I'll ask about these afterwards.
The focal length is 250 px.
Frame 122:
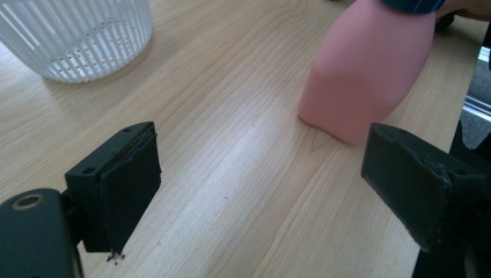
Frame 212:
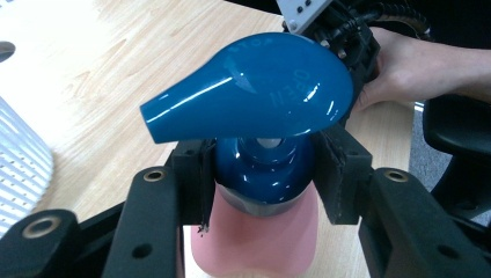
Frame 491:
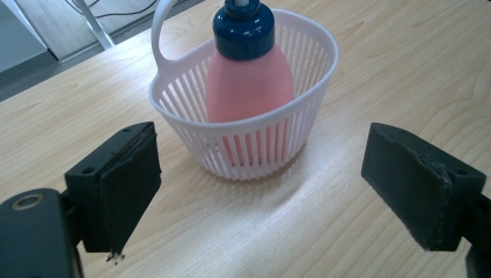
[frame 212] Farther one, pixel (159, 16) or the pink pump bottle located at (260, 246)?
Pixel (159, 16).
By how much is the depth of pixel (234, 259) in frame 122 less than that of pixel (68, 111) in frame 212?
11 cm.
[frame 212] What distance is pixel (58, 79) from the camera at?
Approx. 31 cm.
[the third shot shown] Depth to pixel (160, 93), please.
Approx. 19 cm.
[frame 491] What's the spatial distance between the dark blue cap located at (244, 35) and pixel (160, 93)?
Approx. 8 cm.
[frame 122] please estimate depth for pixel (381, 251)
Approx. 18 cm.
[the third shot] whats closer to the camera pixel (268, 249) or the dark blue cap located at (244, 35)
The dark blue cap located at (244, 35).
